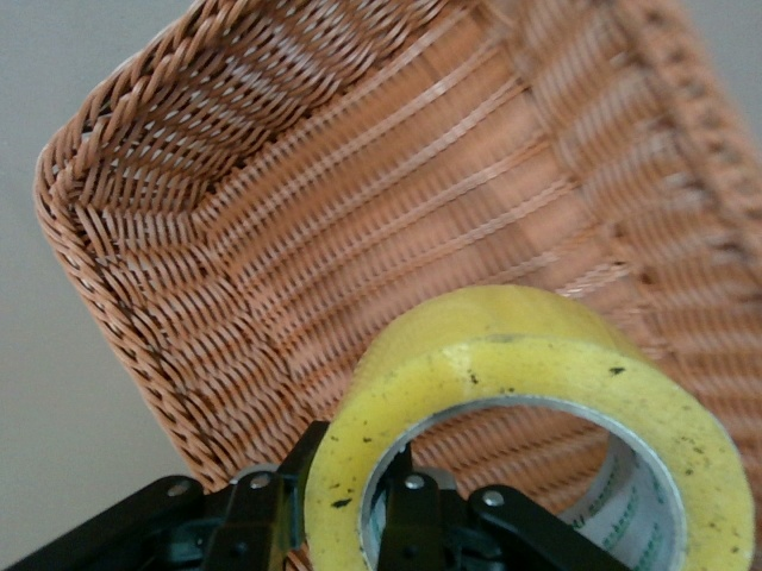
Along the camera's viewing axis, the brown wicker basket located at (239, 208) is 23.8 cm out.
